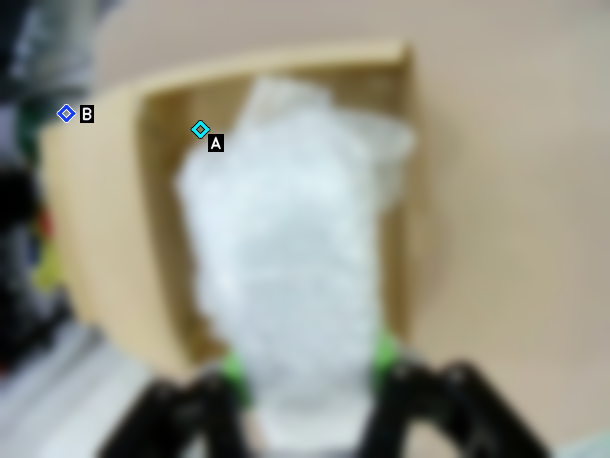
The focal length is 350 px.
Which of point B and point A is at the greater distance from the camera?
point B
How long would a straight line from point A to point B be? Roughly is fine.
1.27 m
